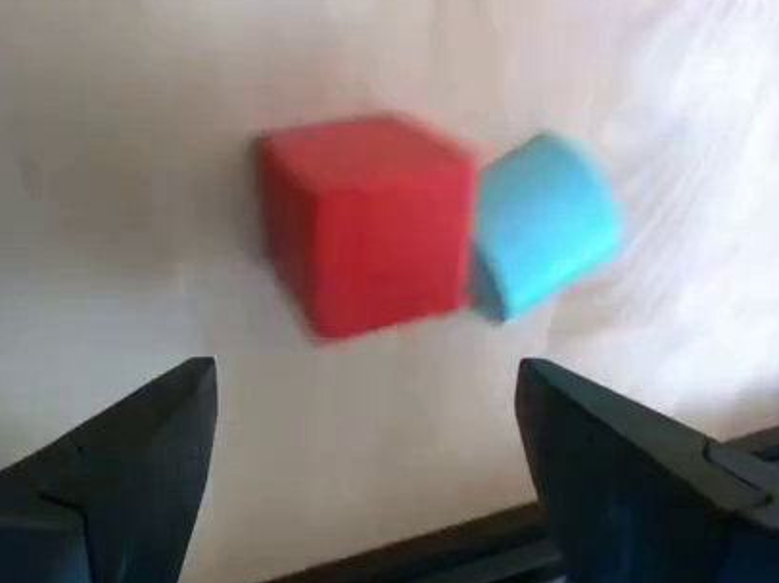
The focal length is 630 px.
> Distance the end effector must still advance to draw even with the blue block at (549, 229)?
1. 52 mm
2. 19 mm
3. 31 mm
3. 31 mm
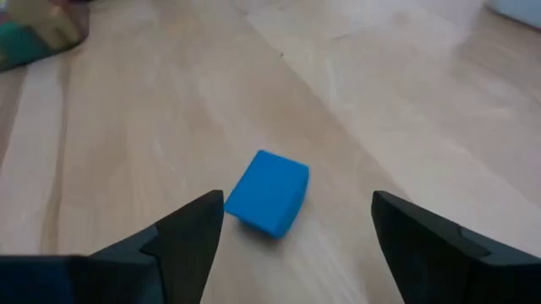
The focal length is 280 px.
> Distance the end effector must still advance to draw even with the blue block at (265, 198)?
21 mm
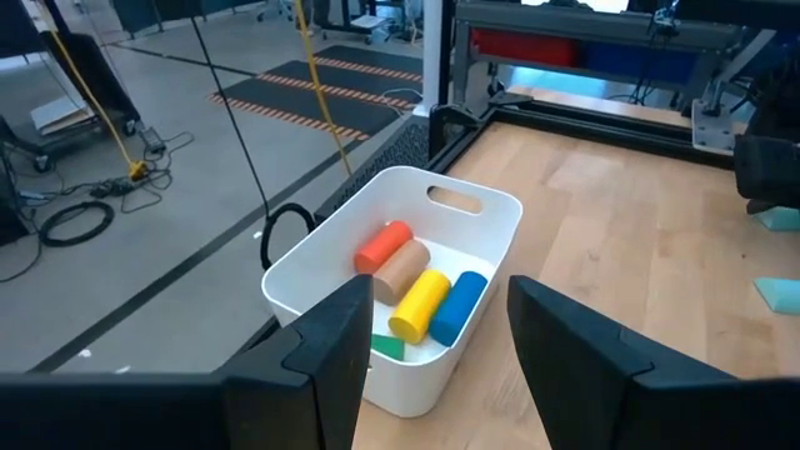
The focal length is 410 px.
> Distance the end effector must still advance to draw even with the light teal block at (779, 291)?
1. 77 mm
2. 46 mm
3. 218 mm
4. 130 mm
3. 218 mm
